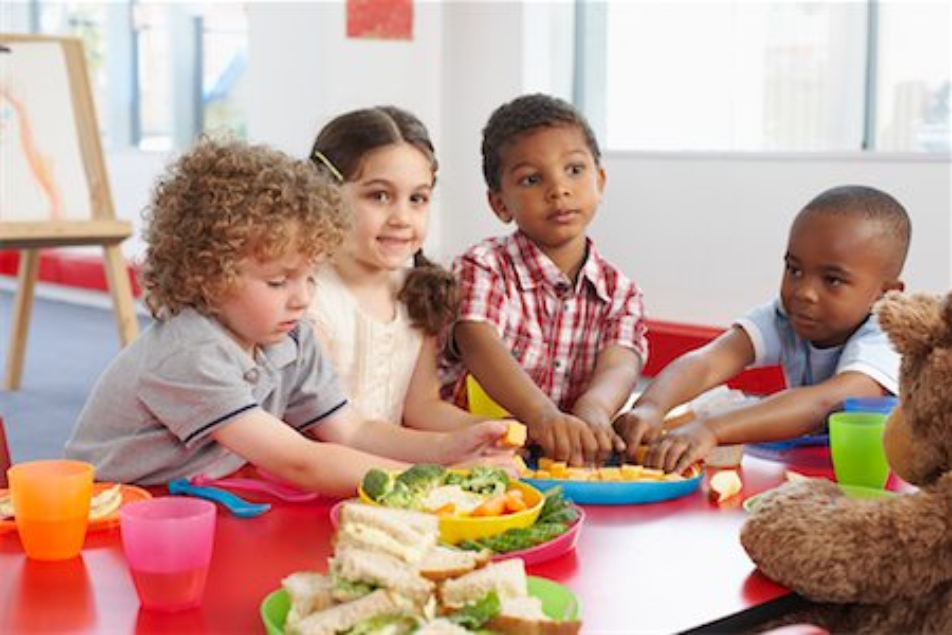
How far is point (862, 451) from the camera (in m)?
1.41
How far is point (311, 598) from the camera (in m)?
0.87
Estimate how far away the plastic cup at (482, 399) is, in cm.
190.9
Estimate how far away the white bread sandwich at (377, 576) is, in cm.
85.4
